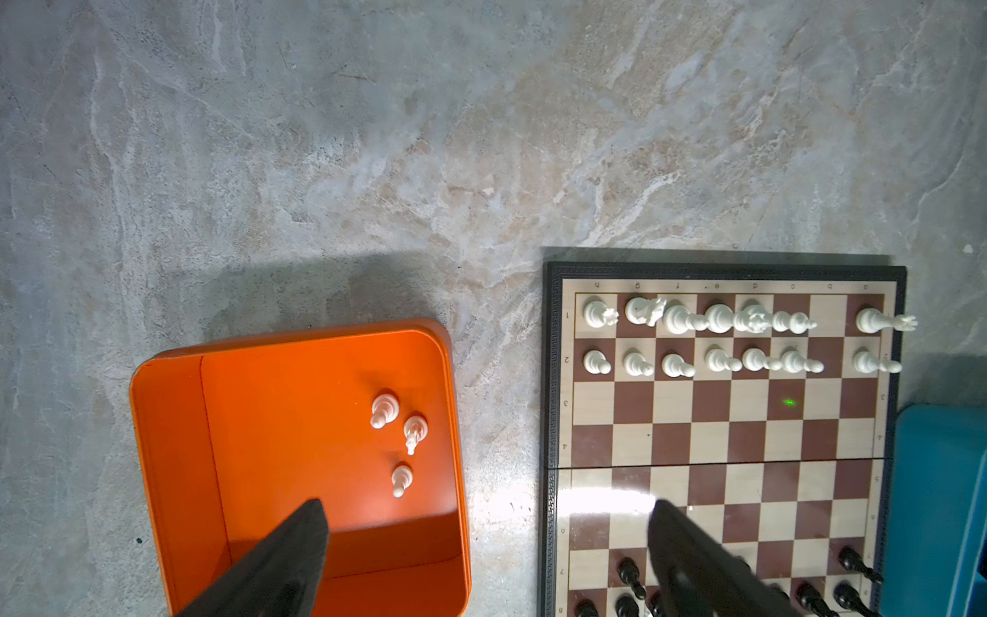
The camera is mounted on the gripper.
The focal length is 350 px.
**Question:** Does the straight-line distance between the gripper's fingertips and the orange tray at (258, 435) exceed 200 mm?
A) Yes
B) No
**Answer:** A

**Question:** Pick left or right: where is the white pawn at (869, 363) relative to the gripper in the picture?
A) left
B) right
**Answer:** B

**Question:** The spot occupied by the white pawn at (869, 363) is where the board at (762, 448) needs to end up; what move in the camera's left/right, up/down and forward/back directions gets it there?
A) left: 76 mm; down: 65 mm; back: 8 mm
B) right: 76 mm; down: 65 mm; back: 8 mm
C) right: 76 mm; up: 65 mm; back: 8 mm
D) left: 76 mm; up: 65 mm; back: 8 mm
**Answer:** C

